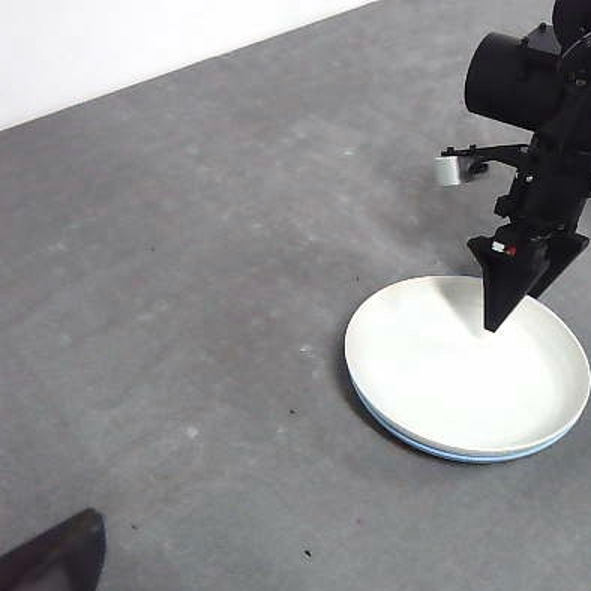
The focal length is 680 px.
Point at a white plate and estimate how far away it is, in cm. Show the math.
Pixel: (470, 393)
Endpoints: (348, 327), (581, 411)
Span in pixels = √((581 - 348)² + (411 - 327)²) = 248 px
Physical span ≈ 19.9 cm
Distance from the camera = focal length · physical span / span in pixels = 680 · 19.9 / 248 = 54.6 cm
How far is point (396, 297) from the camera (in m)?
0.605
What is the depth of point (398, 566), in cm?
46.9
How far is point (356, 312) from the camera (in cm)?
58.0
